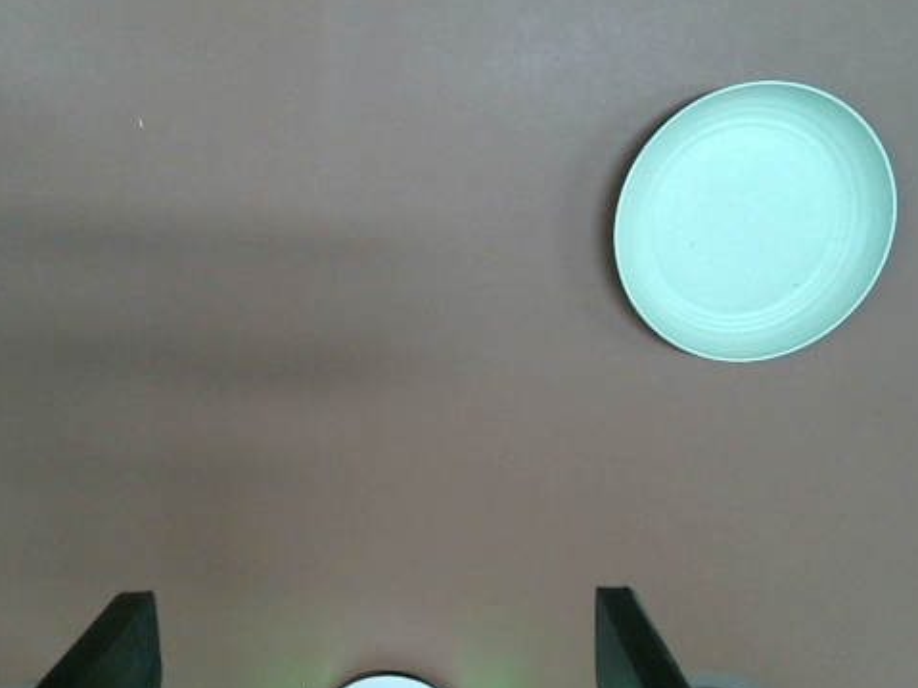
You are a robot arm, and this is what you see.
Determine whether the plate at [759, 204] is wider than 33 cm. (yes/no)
No.
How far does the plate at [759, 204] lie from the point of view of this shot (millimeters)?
608
